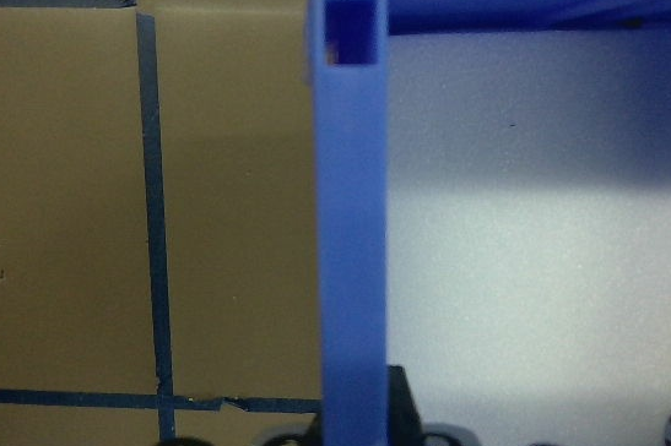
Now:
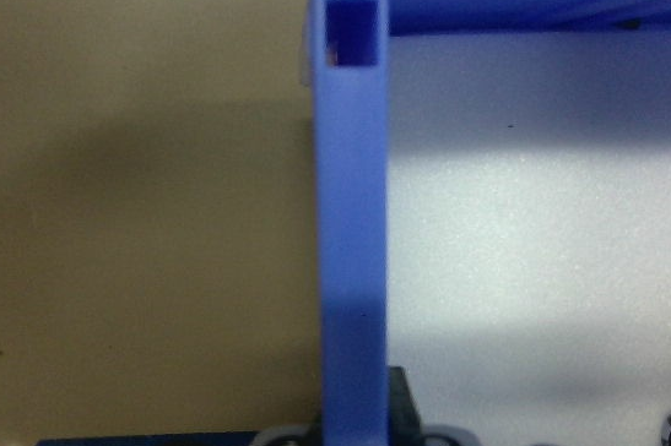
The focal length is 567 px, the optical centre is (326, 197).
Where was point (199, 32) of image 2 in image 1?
out of view
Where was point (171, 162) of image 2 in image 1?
out of view
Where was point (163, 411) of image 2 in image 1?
out of view
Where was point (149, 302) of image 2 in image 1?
out of view
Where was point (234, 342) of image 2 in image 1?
out of view
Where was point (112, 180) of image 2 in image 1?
out of view
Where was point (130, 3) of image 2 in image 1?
out of view
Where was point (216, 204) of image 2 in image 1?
out of view
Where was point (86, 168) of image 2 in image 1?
out of view
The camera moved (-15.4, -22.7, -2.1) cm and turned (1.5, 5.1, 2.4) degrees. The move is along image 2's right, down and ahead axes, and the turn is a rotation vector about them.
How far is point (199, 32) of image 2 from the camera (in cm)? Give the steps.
Same point in image 1: out of view, so can't triangulate
Depth ~ 27.1 cm
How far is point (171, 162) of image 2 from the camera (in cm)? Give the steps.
Same point in image 1: out of view, so can't triangulate
Depth ~ 28.1 cm
